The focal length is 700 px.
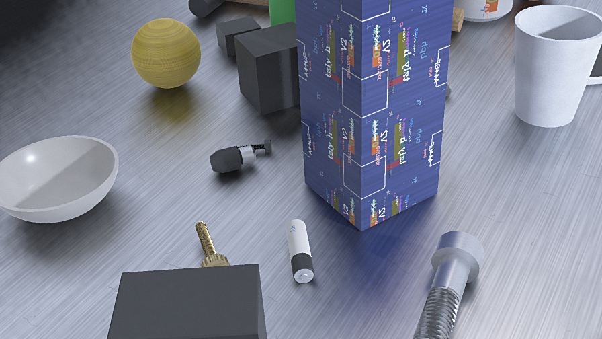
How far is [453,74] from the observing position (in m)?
0.678

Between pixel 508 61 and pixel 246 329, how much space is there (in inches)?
18.74

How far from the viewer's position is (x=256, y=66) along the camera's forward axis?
0.606 meters

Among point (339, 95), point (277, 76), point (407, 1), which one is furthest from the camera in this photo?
point (277, 76)

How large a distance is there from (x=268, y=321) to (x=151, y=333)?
12.5 cm

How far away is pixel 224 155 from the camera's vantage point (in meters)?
0.556

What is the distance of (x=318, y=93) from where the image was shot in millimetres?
478

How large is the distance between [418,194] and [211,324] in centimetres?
23.7

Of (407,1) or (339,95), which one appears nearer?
(407,1)

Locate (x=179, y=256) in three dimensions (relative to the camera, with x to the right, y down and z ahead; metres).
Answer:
(-0.085, 0.061, 0.489)

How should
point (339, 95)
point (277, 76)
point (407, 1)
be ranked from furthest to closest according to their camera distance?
point (277, 76) → point (339, 95) → point (407, 1)

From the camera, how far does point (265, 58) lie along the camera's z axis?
0.605 meters

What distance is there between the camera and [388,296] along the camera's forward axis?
44.9 cm

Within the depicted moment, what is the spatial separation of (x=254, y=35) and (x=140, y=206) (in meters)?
0.197

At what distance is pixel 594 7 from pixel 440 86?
41.6cm

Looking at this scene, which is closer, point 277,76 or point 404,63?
point 404,63

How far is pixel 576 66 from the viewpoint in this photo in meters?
0.554

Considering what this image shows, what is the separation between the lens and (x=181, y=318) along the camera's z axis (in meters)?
0.329

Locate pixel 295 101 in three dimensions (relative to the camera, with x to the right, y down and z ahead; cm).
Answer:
(-0.5, -6.3, 64.5)

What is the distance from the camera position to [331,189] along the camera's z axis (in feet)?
1.687

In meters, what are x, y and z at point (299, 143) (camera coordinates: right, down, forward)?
(-0.001, -0.022, 0.595)

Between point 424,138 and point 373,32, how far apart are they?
0.106 metres
